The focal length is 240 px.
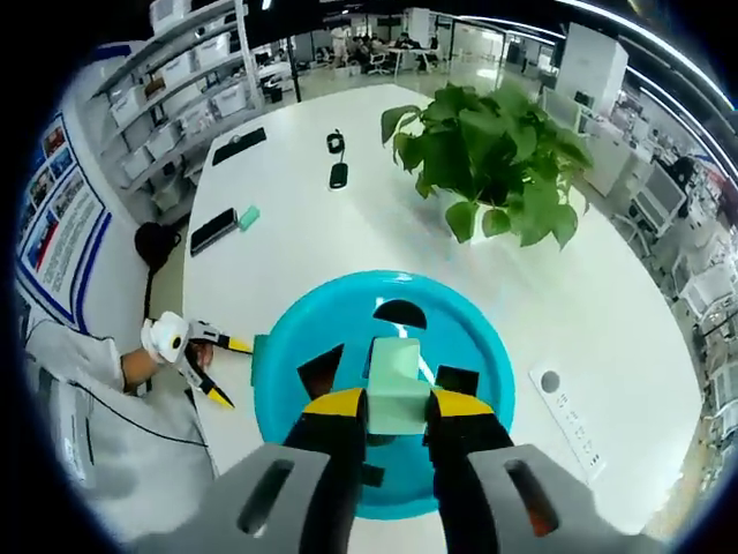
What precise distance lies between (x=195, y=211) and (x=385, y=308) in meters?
0.778

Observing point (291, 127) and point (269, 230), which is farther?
point (291, 127)

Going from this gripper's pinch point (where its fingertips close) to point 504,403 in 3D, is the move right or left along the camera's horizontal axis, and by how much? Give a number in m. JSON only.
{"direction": "right", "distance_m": 0.075}

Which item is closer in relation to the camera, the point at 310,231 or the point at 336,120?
the point at 310,231

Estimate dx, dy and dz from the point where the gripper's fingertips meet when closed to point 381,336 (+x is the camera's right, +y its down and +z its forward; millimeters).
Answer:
(-16, -13, 54)

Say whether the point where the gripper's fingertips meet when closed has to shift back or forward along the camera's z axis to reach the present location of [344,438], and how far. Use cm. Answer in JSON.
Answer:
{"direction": "back", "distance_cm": 6.2}

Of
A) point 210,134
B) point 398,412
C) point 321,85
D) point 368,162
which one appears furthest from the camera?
point 321,85

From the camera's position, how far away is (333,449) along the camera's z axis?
0.192 ft

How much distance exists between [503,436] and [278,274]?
461 mm

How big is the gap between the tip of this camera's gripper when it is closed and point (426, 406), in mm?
26

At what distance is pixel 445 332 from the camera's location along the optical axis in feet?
0.596

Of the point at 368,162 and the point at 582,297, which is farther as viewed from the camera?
the point at 368,162

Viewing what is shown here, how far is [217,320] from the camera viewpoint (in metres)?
0.391

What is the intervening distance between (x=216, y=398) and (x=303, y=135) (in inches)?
35.22

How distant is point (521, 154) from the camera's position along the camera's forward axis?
217 mm

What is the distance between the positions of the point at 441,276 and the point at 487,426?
0.371m

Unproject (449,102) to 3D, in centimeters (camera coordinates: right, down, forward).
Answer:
(9.0, -26.3, 27.6)

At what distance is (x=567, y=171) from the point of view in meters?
0.240

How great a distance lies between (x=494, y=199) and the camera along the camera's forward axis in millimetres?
316

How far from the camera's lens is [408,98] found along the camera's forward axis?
0.980 m

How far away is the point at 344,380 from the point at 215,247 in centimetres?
53.9

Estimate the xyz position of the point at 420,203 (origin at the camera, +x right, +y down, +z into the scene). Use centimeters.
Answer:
(7.4, -17.6, 52.7)

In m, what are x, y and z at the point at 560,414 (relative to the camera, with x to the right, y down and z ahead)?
(0.293, 0.226, 0.284)

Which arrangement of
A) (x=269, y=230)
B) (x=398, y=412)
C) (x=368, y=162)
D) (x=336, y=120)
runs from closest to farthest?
(x=398, y=412)
(x=269, y=230)
(x=368, y=162)
(x=336, y=120)

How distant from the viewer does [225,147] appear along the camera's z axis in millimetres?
825

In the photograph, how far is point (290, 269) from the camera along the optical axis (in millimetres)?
446

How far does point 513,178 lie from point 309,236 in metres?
0.400
